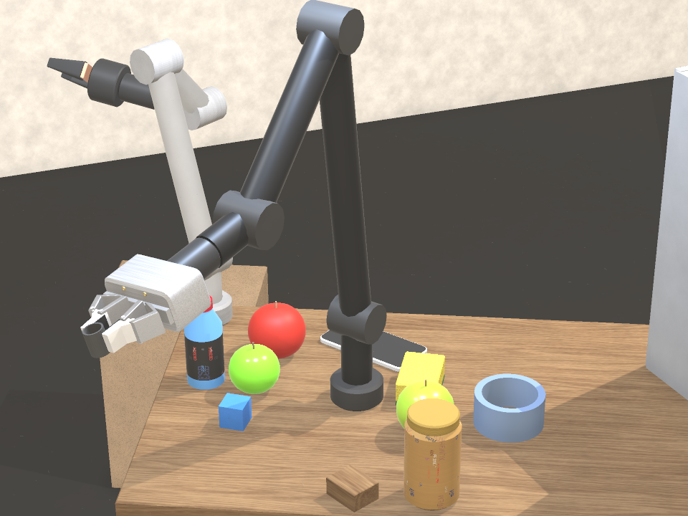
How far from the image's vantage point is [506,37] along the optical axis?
18.017ft

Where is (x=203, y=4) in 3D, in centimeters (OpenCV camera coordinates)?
(-45.3, -81.4, 504.7)

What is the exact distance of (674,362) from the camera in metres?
2.190

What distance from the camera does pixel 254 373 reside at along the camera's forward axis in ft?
7.099

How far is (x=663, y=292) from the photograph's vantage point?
7.138ft

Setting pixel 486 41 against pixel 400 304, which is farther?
pixel 486 41

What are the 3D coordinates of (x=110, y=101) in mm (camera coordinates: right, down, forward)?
(-354, -238, 2384)

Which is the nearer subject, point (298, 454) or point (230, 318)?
point (298, 454)

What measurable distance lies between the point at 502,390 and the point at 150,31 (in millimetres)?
3123

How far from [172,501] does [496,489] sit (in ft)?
1.352

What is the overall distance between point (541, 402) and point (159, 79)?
70.6 cm

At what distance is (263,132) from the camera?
5.328m

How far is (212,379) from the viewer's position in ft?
7.248

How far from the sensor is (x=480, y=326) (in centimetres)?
236.3

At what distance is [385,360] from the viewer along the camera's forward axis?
89.17 inches

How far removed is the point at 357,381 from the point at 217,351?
20.4cm

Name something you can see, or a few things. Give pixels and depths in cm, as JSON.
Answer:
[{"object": "jar", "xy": [432, 454], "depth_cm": 191.8}]

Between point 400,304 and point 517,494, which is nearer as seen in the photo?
point 517,494
